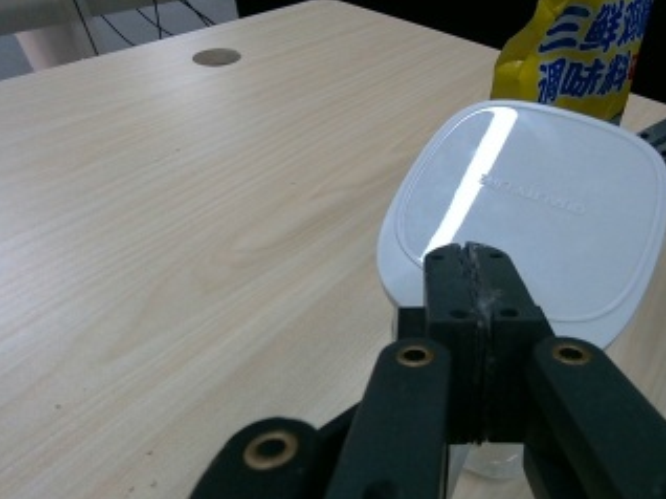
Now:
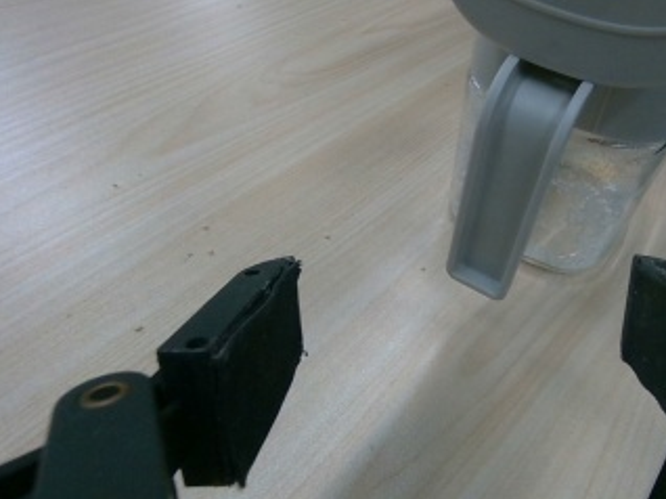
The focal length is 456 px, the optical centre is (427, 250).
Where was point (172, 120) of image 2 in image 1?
[122, 318]
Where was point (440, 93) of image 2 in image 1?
hidden
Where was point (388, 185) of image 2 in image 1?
[332, 383]
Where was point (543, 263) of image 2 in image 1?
[478, 471]
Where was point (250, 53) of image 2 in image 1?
[202, 229]
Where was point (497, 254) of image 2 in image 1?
out of view
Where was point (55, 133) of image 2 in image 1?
out of view
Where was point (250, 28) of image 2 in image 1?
[203, 198]
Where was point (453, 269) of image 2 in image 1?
out of view
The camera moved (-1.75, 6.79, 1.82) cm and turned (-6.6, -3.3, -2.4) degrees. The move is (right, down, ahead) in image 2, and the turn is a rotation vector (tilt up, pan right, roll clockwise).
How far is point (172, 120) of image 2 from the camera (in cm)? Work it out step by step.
Same point in image 1: (122, 318)
Lens distortion: small
Without the rotation = (122, 318) rotated by (6.6, 3.3, 2.4) degrees = (160, 252)
Shift in y = 252 - 120 = 132 px
Pixels from centre = 252 - 250 = 2 px
Depth = (focal length * move down - pixels from centre * move ahead) / shift = (456 * 6.79 - 2 * 1.82) / 132 = (3096.24 - 3.64) / 132 = 3092.6 / 132 = 23.4 cm
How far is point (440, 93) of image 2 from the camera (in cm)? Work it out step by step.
Same point in image 1: hidden, so can't triangulate
Estimated depth ≈ 26.7 cm
